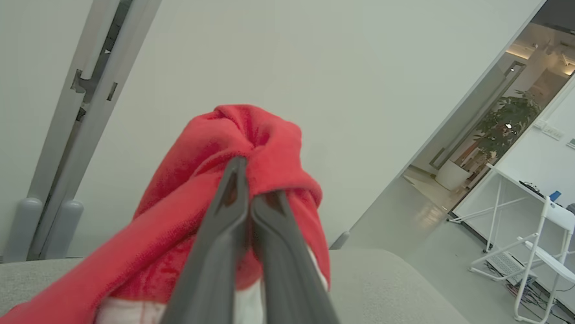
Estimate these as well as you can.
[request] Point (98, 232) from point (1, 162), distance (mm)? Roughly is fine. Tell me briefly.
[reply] Close to 257 millimeters.
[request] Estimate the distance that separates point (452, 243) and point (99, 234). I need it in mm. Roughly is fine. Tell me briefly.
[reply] Estimated: 3288 millimeters.
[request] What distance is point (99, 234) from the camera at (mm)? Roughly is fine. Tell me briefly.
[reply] I'd estimate 656 millimeters.
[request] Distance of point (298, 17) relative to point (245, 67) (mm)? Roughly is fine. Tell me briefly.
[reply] 133 millimeters or so.
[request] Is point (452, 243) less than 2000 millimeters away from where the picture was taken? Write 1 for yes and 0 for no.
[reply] 0
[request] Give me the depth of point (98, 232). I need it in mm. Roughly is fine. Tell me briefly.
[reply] 650 millimeters or so.
